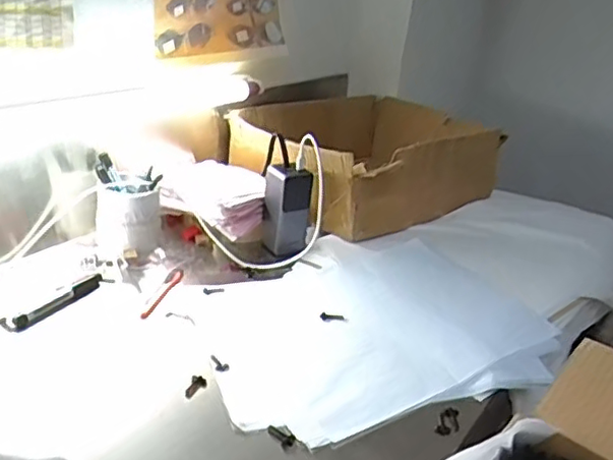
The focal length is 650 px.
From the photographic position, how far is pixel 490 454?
0.585 m

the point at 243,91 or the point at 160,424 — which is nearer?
the point at 160,424

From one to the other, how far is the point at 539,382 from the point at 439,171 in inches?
17.54

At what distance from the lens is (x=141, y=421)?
24.26 inches

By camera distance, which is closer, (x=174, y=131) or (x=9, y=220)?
(x=9, y=220)

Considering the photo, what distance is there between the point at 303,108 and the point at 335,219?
39.2 cm

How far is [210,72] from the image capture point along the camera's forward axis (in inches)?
44.23

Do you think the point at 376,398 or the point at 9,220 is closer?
the point at 376,398

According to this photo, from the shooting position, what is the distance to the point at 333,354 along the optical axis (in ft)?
2.454

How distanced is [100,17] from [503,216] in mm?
759

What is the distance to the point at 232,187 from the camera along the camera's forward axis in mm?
966

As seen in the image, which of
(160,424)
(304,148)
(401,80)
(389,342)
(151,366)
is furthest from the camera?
(401,80)

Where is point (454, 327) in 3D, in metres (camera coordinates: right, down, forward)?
(0.185, 0.121, 0.808)

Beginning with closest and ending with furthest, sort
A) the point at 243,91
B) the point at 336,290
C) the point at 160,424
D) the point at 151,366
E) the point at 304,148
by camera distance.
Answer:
the point at 160,424 < the point at 151,366 < the point at 336,290 < the point at 304,148 < the point at 243,91

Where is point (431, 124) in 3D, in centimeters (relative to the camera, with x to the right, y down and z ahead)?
(26.0, -21.9, 135.0)

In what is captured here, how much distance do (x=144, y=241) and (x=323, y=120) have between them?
57.1 centimetres

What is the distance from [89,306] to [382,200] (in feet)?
1.553

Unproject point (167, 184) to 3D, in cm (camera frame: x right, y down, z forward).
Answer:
(-20.8, -6.8, 96.8)

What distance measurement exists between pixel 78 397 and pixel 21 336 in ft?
0.407

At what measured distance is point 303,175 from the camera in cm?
93.7

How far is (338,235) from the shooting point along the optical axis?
3.304ft

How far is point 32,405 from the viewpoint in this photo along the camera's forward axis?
61.8cm

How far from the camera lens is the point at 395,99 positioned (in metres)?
1.384
